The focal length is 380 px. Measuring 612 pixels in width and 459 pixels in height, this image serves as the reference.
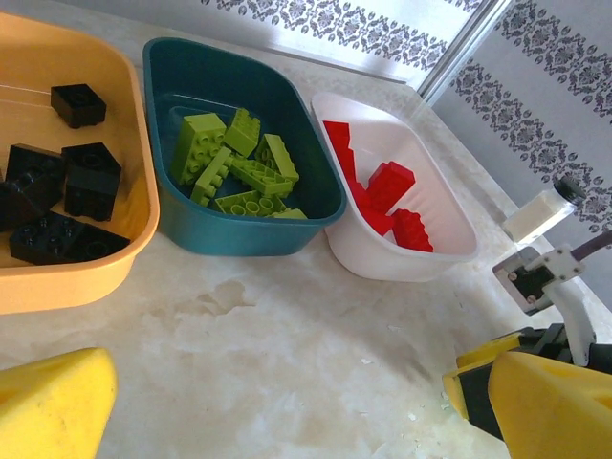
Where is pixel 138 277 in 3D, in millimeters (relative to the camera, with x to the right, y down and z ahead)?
(-118, 33, 274)

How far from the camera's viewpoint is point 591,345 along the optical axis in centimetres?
23.8

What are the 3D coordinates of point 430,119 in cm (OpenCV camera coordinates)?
(26.5, -23.0, 75.7)

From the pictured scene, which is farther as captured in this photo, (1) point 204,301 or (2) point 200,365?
(1) point 204,301

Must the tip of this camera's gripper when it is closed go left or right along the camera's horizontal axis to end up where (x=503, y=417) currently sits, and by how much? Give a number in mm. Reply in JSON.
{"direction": "right", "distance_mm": 48}

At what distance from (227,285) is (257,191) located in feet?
0.311

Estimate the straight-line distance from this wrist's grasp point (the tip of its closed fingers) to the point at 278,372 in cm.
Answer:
19.4

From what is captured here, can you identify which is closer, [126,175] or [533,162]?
[126,175]

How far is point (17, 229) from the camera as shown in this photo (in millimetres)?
238

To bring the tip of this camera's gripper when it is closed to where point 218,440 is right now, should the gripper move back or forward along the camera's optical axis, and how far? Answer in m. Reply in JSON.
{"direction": "forward", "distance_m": 0.136}

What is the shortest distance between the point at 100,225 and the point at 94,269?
0.099m

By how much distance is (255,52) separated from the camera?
1.963 feet

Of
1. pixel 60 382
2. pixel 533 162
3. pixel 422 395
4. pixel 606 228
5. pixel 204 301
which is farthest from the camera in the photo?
pixel 533 162

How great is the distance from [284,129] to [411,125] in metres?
0.348

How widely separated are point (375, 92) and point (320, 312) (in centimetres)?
52.9

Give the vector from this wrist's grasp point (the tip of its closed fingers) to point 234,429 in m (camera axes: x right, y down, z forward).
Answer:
(-0.042, 0.091, 0.144)

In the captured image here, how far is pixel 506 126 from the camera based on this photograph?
749 millimetres

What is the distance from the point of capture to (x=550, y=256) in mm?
253

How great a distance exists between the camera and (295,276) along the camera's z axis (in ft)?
1.113

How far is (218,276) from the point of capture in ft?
0.999

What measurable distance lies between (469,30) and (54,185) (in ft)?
2.741

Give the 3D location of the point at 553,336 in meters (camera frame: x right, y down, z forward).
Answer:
(0.181, 0.074, 0.266)

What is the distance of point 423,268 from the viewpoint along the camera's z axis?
0.359m

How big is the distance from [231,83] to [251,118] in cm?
4.5

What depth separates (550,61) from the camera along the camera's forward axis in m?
0.679

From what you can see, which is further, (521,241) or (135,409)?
(521,241)

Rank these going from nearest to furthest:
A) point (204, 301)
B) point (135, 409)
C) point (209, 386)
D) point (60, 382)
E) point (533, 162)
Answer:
point (60, 382) < point (135, 409) < point (209, 386) < point (204, 301) < point (533, 162)
